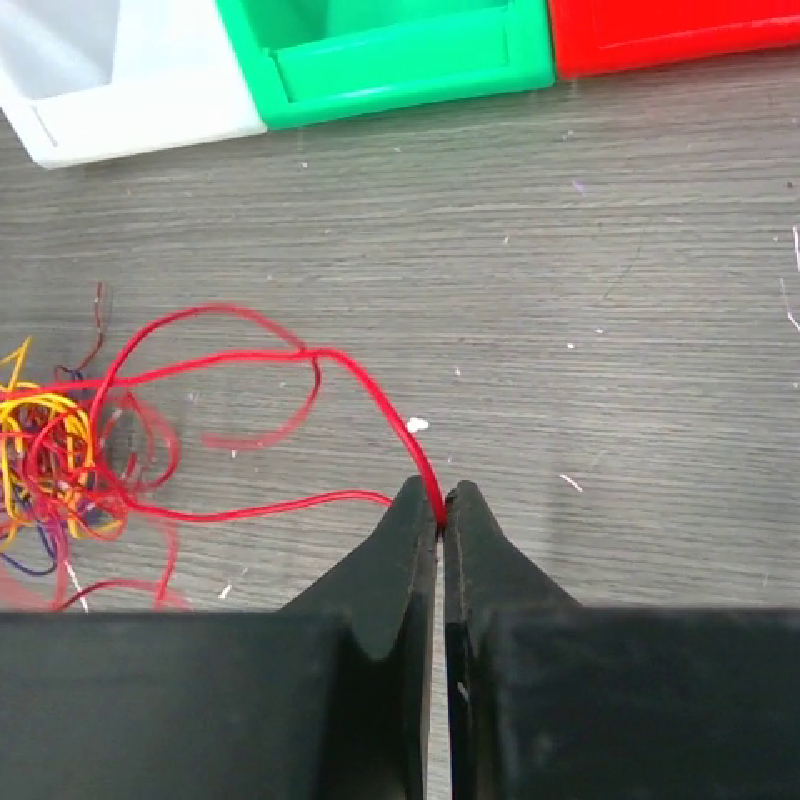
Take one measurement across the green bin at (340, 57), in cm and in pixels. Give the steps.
Actual span ≈ 12.1 cm
Edge pixels: (240, 64), (554, 64)
Span in the image = 554 − 240 = 314 px
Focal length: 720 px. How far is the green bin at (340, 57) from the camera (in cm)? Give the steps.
Depth = focal length × actual span ÷ span in the image = 720 × 12.1 ÷ 314 = 27.7 cm
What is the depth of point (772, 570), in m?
0.24
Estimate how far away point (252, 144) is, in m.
0.33
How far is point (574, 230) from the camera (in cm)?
27.8
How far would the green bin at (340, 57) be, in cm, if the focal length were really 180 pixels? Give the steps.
Depth = focal length × actual span ÷ span in the image = 180 × 12.1 ÷ 314 = 6.9 cm
